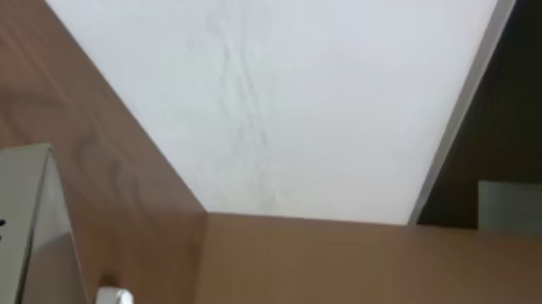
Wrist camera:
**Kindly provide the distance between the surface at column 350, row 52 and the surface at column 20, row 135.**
The distance is about 29.5 cm.

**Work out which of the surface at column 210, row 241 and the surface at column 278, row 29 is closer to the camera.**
The surface at column 278, row 29 is closest.

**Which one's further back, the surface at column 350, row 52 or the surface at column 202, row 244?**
The surface at column 202, row 244 is more distant.

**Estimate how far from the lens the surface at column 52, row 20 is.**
Estimated at 48.7 cm.

